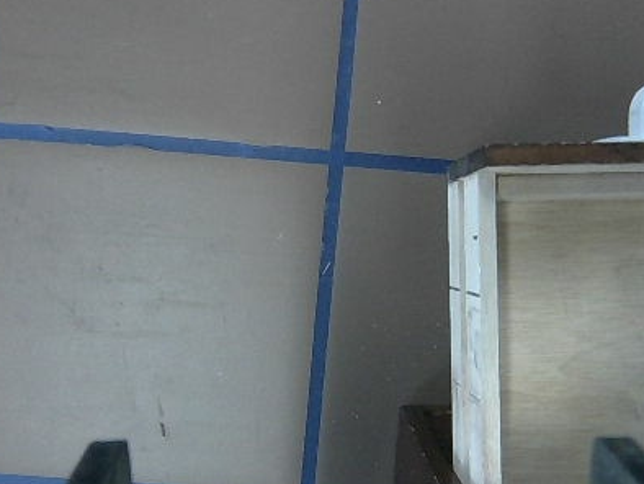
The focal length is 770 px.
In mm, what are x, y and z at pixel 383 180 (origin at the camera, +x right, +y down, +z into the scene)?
(40, -40, 506)

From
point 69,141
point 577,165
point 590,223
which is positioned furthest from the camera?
point 69,141

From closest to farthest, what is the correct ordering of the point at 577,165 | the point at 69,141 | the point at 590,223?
1. the point at 577,165
2. the point at 590,223
3. the point at 69,141

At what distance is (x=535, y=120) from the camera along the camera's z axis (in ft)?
1.664

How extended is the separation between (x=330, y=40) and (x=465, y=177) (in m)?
0.170

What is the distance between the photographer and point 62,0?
488 mm

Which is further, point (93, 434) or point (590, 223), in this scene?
point (93, 434)

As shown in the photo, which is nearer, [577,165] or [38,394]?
[577,165]

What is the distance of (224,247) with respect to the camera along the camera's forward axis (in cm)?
50.5

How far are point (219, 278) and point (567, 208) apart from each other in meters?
0.227

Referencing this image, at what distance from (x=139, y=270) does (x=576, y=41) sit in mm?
323

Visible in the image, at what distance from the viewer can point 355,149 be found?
50.3 cm

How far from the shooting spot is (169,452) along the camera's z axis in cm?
51.4

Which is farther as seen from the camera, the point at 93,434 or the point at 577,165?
the point at 93,434

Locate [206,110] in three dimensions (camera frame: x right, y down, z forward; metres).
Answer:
(-0.075, -0.085, 0.497)

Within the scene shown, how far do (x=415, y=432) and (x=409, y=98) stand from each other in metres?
0.212

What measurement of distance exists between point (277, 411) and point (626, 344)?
0.231 m

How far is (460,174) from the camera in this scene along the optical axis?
1.261 ft

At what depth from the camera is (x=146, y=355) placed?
50.9 centimetres

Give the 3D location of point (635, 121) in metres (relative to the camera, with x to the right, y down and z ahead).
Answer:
(0.146, -0.056, 0.361)

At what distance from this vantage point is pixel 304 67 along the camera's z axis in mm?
497

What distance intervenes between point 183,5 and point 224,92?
0.060 metres

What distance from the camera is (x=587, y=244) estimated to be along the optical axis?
0.397m
